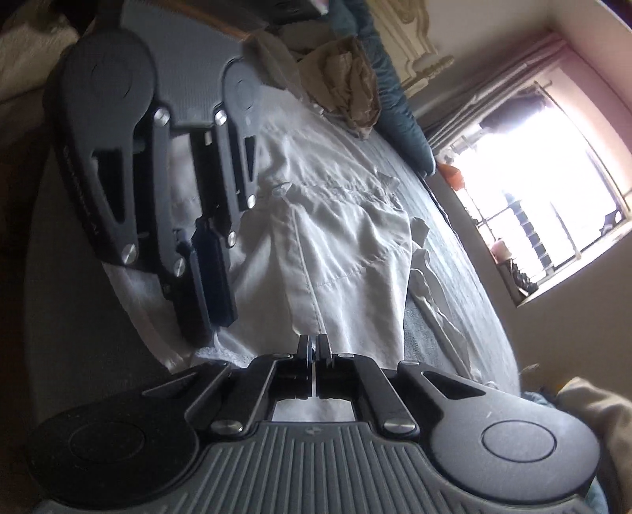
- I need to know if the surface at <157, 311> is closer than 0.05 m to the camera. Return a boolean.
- False
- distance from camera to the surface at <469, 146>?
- 2.534 m
